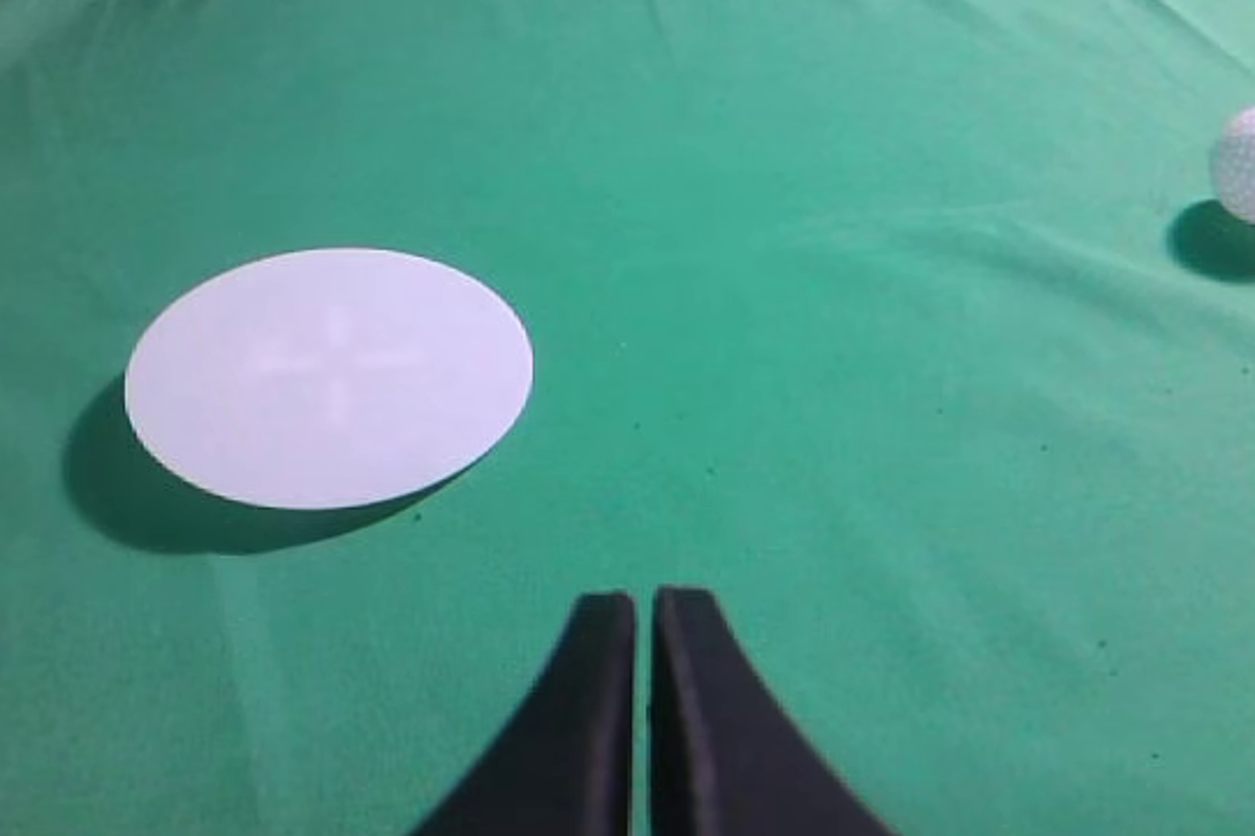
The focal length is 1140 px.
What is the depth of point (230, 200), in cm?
43.9
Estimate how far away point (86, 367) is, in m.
0.364
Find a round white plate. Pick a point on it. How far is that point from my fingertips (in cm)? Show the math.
Where the fingertips would meet: pixel (649, 677), depth ≈ 12.0 cm
Round white plate: pixel (316, 380), depth ≈ 34.2 cm
Forward = object depth − fingertip depth = 34.2 − 12.0 = 22.2 cm
Right of the fingertips ≈ -9.6 cm
Down from the fingertips ≈ -3.1 cm
Distance = √(forward² + right² + down²) = √(22.2² + (-9.6)² + (-3.1)²) = 24.4 cm
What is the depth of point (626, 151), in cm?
45.2
